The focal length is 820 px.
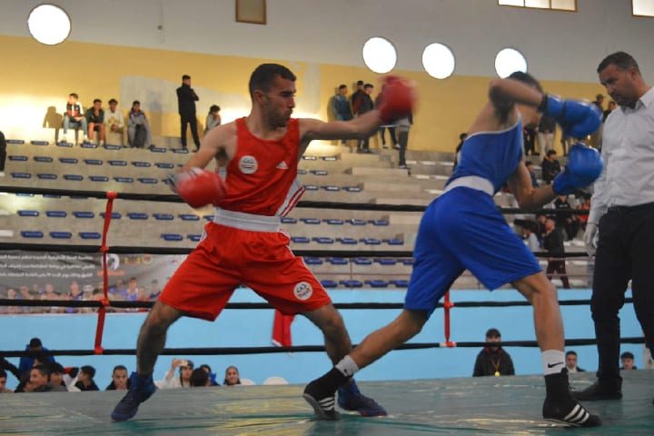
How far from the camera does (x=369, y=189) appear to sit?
13578 millimetres

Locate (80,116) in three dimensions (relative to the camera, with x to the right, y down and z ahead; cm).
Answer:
(-411, -169, 1363)

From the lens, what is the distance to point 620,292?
3.29m

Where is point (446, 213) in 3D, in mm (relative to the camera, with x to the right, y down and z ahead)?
(394, -13, 2695)

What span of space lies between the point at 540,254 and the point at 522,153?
171 centimetres

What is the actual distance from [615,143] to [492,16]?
14.4m

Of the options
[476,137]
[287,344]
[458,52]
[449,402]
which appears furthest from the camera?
[458,52]

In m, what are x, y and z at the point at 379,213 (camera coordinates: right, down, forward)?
(0.84, -0.08, 13.17)

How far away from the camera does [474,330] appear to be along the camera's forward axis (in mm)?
10016

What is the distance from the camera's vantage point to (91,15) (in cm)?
1447

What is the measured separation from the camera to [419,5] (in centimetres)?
1650

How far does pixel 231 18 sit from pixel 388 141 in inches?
149

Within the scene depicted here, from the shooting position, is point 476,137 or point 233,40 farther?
point 233,40

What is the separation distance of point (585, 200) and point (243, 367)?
22.9 ft

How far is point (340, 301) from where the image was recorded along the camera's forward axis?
9.47 metres

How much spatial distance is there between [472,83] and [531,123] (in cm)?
1440

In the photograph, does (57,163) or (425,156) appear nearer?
(57,163)

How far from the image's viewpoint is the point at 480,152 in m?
2.75

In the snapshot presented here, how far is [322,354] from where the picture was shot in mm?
9453

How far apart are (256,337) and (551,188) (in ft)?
22.0

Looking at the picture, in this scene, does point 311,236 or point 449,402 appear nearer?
point 449,402

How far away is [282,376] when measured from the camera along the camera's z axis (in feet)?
29.8

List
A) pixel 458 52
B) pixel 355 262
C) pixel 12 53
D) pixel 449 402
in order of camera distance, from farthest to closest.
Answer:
pixel 458 52 → pixel 12 53 → pixel 355 262 → pixel 449 402
